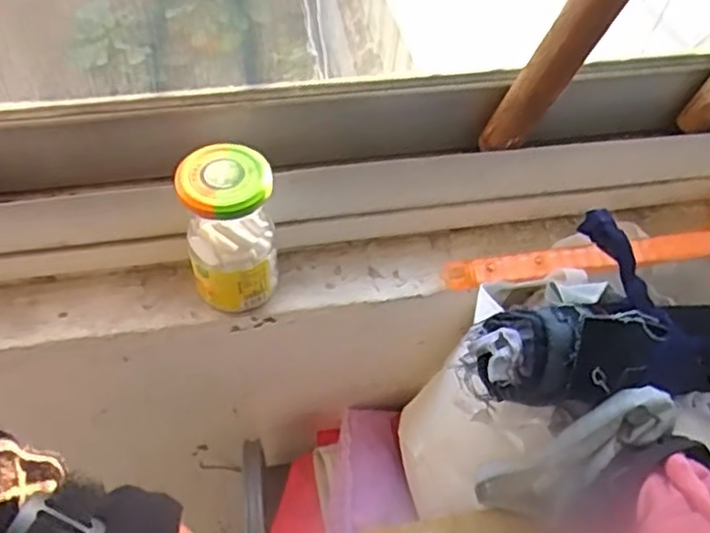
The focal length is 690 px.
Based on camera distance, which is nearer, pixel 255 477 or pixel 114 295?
pixel 114 295

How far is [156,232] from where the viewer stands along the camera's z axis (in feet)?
1.709

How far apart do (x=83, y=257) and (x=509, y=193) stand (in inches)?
13.24

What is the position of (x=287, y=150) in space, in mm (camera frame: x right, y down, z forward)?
(-52, -90, 538)

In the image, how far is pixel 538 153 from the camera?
0.535m

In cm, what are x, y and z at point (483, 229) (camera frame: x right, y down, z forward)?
(10.8, -3.1, 58.2)

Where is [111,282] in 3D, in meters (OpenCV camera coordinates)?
(-0.190, 0.013, 0.542)

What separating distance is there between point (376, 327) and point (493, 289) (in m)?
0.102

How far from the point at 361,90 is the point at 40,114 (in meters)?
0.221

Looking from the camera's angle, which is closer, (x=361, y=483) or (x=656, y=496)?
(x=656, y=496)

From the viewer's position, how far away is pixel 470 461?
538 mm

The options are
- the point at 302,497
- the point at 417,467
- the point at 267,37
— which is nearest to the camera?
the point at 267,37

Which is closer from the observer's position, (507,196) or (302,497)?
(507,196)

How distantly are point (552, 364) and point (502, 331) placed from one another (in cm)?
3.8

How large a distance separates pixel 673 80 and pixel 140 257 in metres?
0.441

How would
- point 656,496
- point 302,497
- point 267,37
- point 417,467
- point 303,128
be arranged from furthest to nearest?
1. point 302,497
2. point 417,467
3. point 303,128
4. point 267,37
5. point 656,496

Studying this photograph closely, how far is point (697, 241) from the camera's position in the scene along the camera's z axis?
22.45 inches

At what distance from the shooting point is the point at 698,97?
0.551m

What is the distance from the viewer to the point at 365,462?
2.068ft

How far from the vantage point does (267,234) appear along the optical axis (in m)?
0.480

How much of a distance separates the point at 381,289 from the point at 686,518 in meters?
0.258

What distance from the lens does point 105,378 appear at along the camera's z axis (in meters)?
0.560

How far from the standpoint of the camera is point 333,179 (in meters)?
0.515
